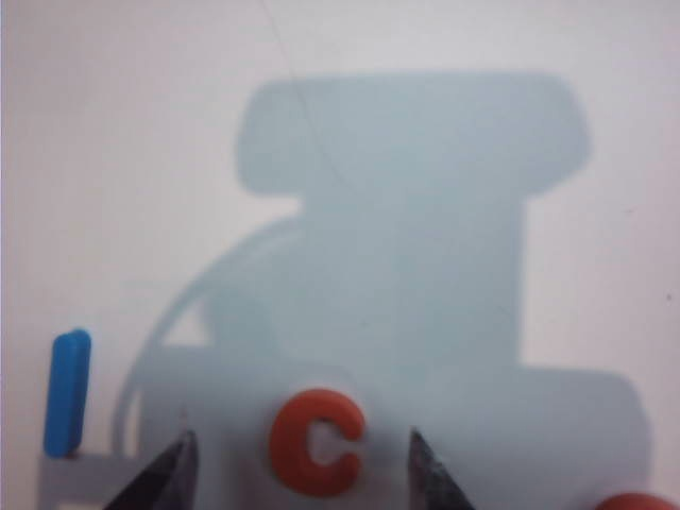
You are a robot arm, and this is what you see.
Question: sideways offset the blue bar vs gripper
Roughly is fine.
Answer: Left 60mm.

Question: Is the blue bar still farther away than 52mm along the line the tool tip is pointing?
Answer: No.

